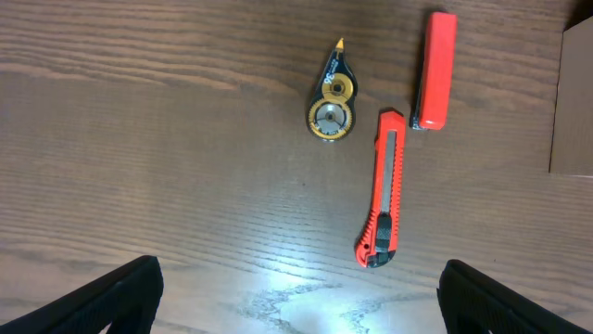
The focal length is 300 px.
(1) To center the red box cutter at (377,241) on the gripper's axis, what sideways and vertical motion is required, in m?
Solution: Right 0.074 m and down 0.114 m
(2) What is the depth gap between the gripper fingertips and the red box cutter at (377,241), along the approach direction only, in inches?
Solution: 6.0 in
